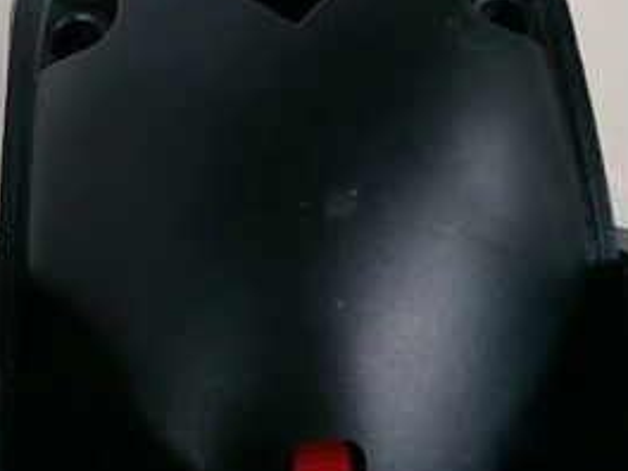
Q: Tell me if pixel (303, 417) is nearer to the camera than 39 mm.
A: No
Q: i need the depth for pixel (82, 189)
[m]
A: Estimated at 0.080 m.
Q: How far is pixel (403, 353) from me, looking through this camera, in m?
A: The camera is 0.077 m from pixel (403, 353).
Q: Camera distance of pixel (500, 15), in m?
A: 0.094 m from the camera.
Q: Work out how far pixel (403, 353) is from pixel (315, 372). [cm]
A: approx 0.7 cm
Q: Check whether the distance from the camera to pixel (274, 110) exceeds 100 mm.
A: No
